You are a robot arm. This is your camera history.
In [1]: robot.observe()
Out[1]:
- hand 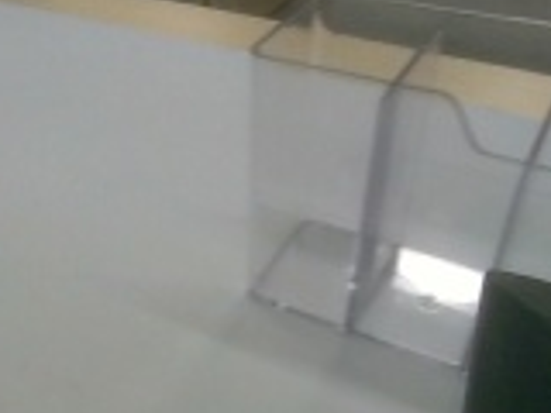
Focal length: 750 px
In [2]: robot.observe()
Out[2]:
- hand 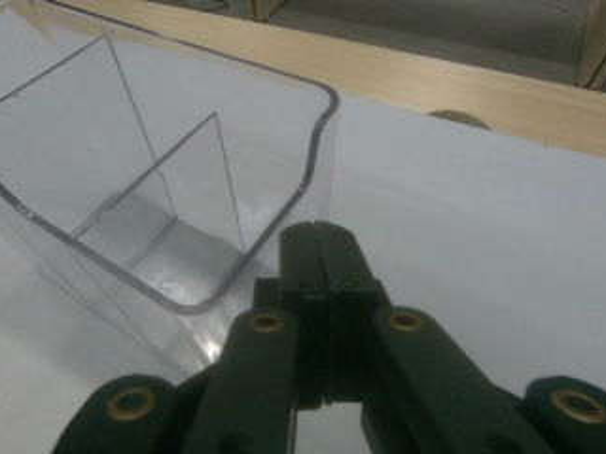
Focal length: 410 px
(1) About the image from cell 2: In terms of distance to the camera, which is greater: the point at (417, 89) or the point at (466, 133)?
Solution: The farther one is the point at (417, 89).
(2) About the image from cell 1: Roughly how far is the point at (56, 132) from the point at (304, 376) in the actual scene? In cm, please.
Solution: That's roughly 20.4 centimeters.
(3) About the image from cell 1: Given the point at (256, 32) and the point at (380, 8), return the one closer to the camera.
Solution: It's the point at (380, 8).
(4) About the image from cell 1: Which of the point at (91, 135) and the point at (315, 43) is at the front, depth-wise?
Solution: That's the point at (315, 43).
